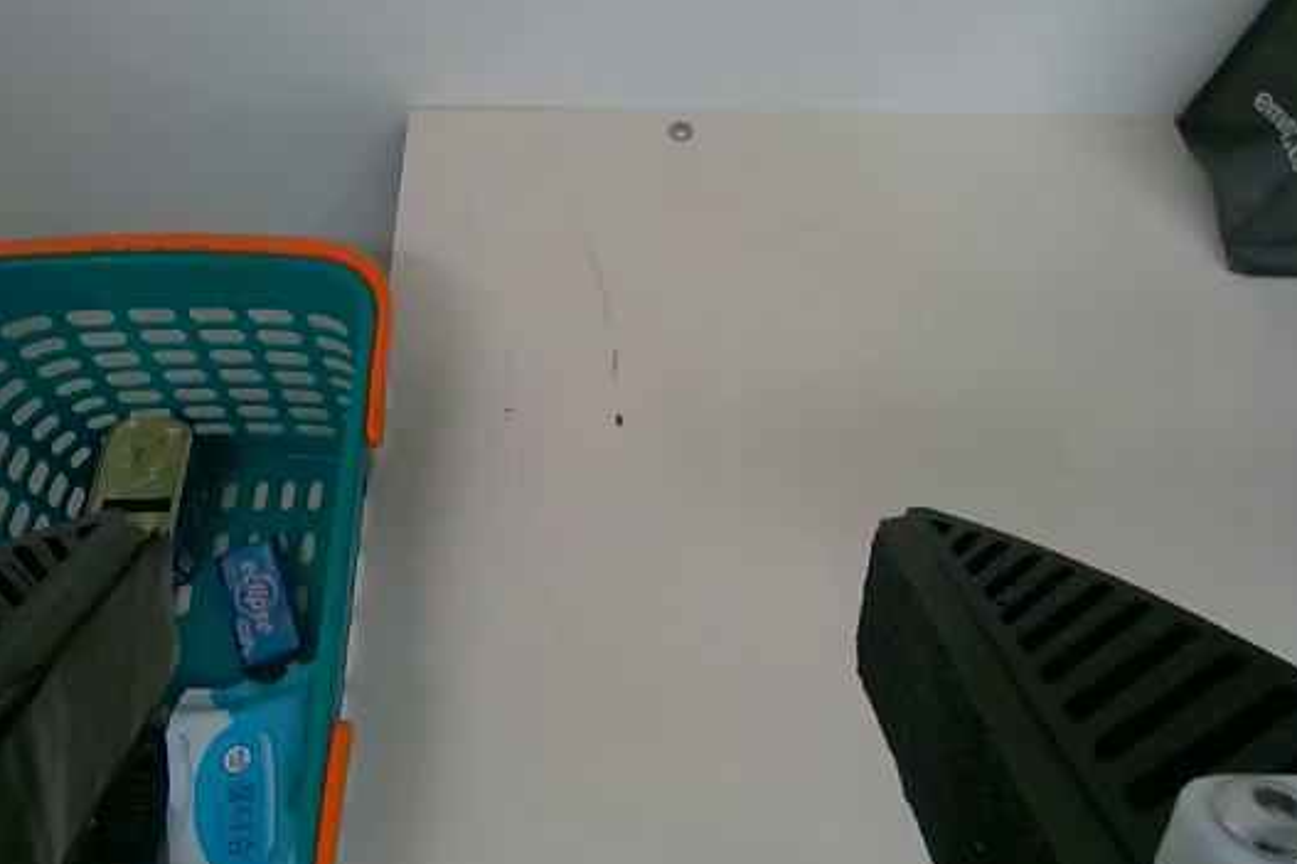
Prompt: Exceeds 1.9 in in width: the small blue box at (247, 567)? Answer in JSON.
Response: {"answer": false}

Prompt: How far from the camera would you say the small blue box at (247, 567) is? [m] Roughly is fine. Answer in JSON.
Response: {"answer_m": 0.58}

